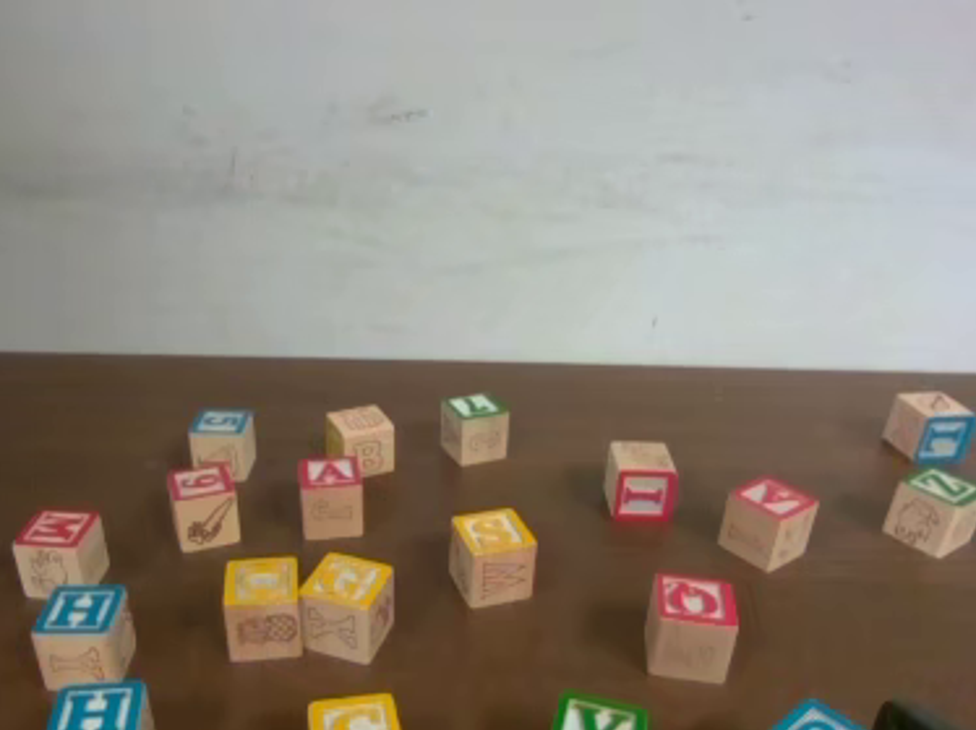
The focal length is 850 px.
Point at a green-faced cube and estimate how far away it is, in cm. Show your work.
Pixel: (940, 504)
Endpoints: (921, 549), (950, 476)
Span in the image = √((950 - 921)² + (549 - 476)²) = 79 px
True span ≈ 3.9 cm
Distance from the camera = focal length · true span / span in the image = 850 · 3.9 / 79 = 42.0 cm
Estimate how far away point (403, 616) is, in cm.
37.9
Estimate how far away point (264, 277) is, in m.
0.607
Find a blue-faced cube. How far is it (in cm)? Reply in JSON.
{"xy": [97, 718], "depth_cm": 28.5}
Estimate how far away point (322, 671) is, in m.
0.349
